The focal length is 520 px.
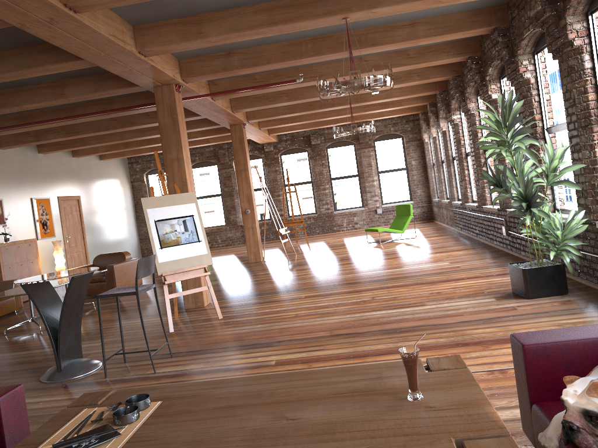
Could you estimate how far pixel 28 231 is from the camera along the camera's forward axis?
1121 centimetres

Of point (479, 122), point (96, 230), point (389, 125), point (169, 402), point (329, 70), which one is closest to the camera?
point (169, 402)

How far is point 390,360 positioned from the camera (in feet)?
12.8

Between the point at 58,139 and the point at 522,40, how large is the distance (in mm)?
8667

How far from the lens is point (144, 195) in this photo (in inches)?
659

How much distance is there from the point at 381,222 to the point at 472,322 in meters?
11.4

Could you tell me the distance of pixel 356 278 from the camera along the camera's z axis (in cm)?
767

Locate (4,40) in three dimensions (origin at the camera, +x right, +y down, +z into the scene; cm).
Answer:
(-311, -169, 547)

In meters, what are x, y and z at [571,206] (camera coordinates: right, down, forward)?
(3.14, 0.07, 5.97)

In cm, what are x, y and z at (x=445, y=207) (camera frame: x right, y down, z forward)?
(378, 19, 1332)

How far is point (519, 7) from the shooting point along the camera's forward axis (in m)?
6.14

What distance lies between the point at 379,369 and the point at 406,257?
7.04 m

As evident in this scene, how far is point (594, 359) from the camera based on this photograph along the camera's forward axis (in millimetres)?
2108

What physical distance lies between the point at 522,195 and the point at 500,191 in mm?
279

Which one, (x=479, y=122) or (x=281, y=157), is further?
(x=281, y=157)

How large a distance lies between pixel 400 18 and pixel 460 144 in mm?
4909

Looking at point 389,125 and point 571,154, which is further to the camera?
point 389,125

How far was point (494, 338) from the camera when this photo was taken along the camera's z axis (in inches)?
161

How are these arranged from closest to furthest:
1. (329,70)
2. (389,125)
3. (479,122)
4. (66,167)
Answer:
1. (329,70)
2. (479,122)
3. (66,167)
4. (389,125)

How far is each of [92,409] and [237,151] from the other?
9451mm

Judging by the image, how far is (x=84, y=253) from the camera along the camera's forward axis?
43.9 feet

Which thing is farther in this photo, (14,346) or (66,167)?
(66,167)

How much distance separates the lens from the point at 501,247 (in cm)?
849
